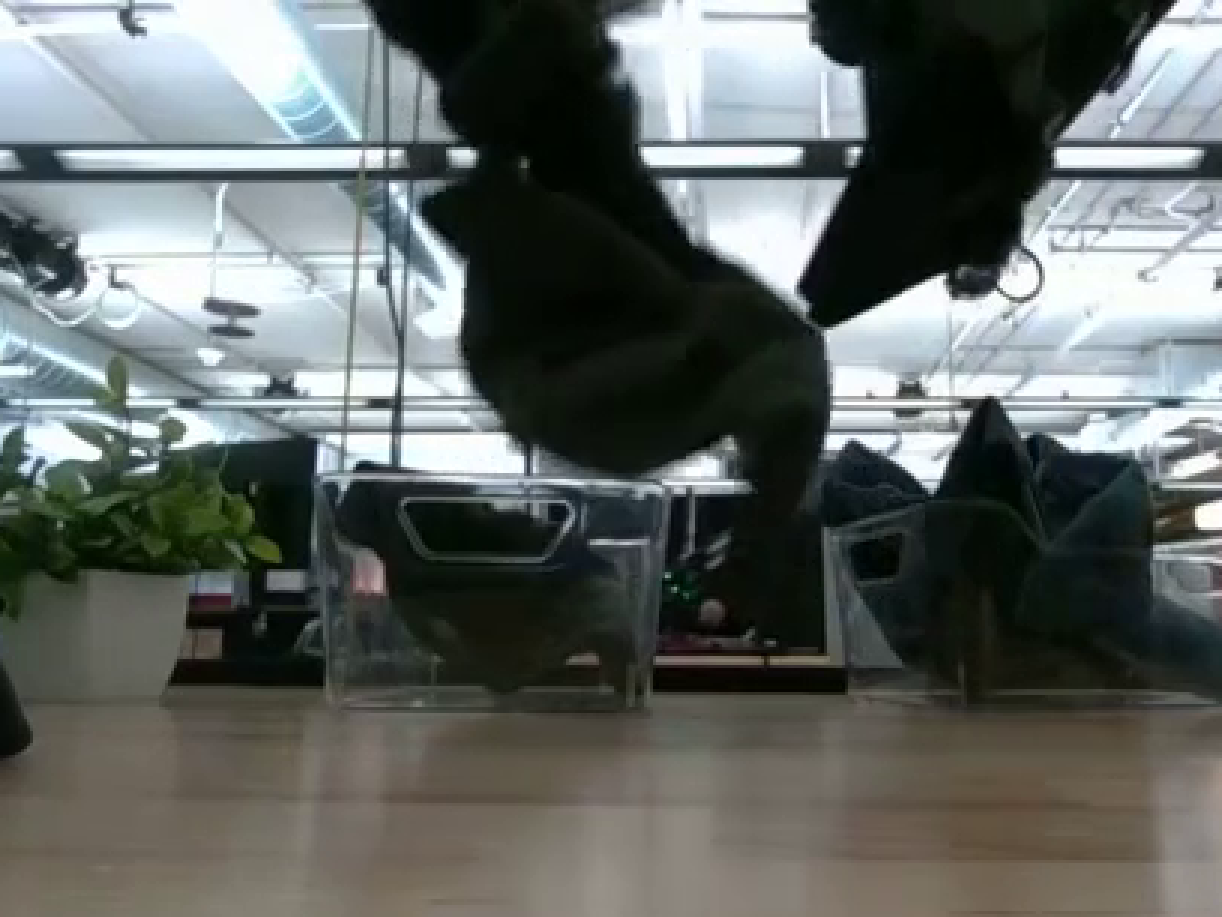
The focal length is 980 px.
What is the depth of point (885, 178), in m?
0.346
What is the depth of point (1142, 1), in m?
0.329
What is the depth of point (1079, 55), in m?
0.338
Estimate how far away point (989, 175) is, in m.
0.325
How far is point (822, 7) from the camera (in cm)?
37.1
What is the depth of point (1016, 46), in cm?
27.1
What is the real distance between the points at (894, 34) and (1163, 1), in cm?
9.4
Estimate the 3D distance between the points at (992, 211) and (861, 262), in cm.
11.8
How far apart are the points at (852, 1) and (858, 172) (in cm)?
6.8
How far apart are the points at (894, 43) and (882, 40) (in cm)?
0.5
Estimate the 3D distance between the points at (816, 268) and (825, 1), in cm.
9.9
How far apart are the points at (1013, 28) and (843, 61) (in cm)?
14.4
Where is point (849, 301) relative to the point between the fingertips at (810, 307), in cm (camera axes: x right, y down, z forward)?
1.7, -0.5, 1.0
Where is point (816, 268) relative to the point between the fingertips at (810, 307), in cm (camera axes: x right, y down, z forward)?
0.0, -0.9, -2.1
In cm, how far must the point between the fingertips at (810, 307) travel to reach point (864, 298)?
2.5
